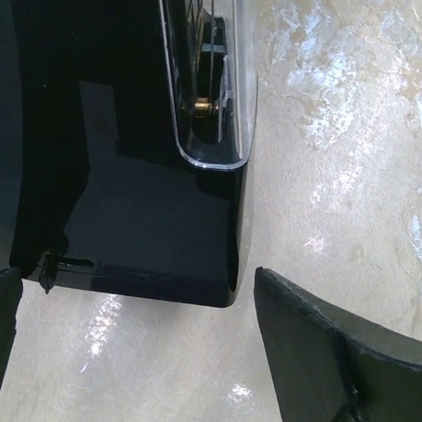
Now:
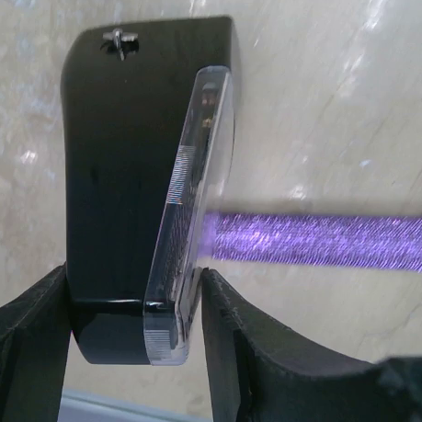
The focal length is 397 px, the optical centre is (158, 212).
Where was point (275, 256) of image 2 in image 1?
out of view
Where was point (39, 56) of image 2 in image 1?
out of view
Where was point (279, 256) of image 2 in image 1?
out of view
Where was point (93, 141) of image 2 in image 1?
out of view
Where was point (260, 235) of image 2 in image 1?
out of view
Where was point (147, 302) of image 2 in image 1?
moved
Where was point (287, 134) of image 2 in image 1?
out of view
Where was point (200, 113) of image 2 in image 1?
out of view
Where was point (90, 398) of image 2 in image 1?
out of view
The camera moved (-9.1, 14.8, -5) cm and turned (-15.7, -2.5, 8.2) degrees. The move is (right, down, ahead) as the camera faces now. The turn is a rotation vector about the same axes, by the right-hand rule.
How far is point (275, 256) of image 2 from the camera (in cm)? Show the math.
In image 1: out of view, so can't triangulate
Estimated depth ≈ 29.6 cm
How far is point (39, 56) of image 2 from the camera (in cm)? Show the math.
In image 1: out of view, so can't triangulate
Estimated depth ≈ 29.0 cm
